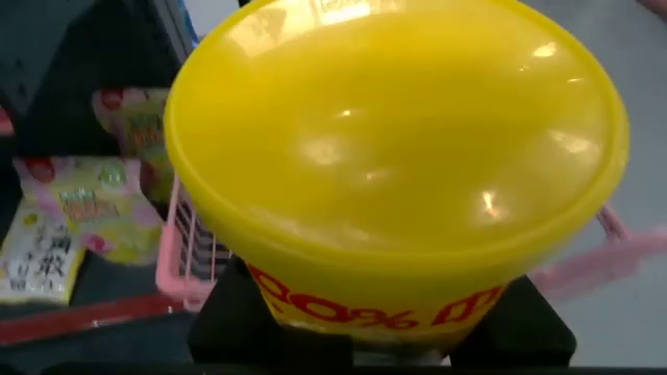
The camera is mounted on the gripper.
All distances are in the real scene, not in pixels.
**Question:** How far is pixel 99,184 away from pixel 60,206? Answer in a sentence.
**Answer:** Taking depth into account, pixel 99,184 and pixel 60,206 are 7.0 cm apart.

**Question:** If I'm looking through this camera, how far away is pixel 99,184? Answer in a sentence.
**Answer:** The camera is separated from pixel 99,184 by 45.6 cm.

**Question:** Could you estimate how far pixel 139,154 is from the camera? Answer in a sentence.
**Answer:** Looking through the camera, pixel 139,154 is about 56.8 cm away.

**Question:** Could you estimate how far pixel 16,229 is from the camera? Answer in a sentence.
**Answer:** Pixel 16,229 has a depth from the camera of 58.8 cm.

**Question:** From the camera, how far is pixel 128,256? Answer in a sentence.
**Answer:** The image puts pixel 128,256 at a depth of 53.0 cm.

